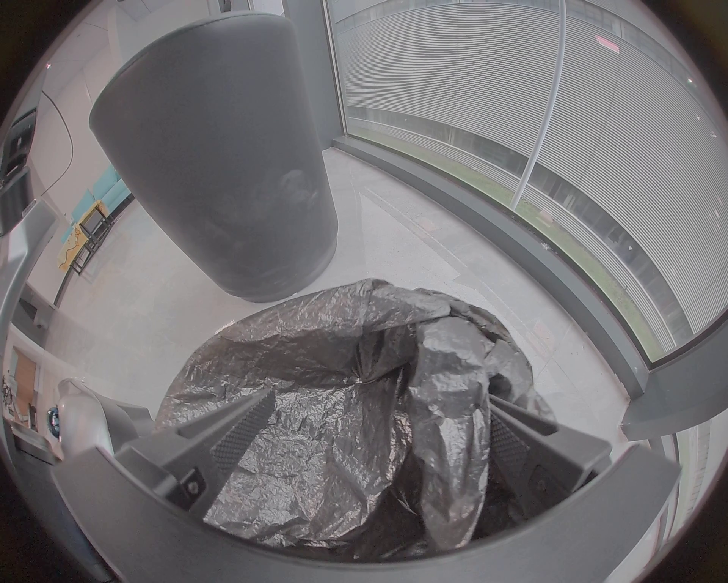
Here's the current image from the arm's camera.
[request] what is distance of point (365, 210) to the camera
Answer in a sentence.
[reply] The camera is separated from point (365, 210) by 54.0 cm.
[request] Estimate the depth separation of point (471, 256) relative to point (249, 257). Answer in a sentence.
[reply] Subtracting the depth of point (249, 257) from that of point (471, 256) gives 13.9 cm.
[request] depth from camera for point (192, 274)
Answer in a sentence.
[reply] Measured from the camera, point (192, 274) is 48.1 cm away.
